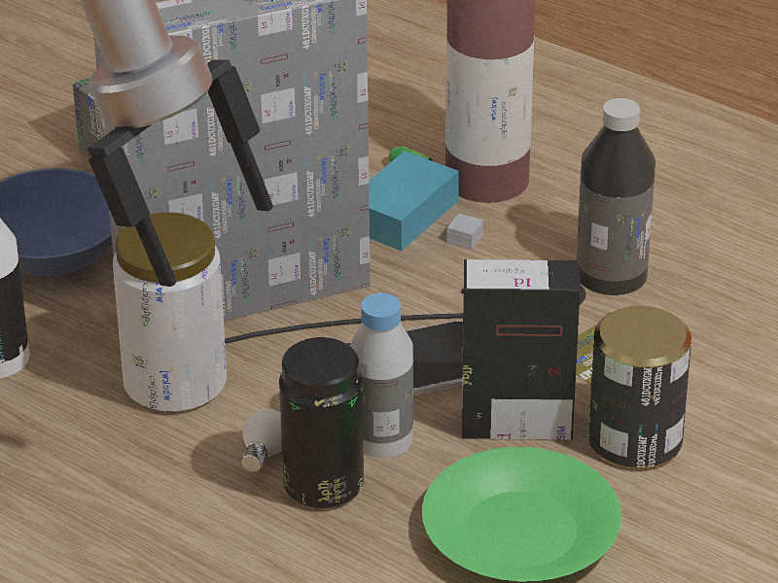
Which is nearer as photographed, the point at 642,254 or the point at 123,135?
the point at 123,135

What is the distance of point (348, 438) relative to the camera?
6.170ft

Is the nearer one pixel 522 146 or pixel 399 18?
pixel 522 146

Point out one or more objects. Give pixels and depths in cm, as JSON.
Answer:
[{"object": "jar", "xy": [171, 319], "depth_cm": 194.8}]

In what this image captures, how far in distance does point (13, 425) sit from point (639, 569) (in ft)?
1.685

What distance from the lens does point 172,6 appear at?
1.955 meters

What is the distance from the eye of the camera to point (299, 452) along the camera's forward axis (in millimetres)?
1885

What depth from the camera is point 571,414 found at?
6.449 feet

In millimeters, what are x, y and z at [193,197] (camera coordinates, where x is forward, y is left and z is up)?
(2020, 158, 75)

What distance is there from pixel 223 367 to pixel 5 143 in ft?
1.396

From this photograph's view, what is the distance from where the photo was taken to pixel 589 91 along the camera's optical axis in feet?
7.829

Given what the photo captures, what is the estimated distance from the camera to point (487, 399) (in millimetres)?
1959

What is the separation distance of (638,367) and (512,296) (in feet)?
0.357

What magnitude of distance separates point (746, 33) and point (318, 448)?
2.203 m

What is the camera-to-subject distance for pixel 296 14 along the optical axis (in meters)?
1.955

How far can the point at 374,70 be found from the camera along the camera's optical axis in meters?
2.419

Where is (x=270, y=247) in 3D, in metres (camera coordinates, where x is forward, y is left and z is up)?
(2.079, 0.098, 0.037)

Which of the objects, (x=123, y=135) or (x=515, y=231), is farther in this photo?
(x=515, y=231)
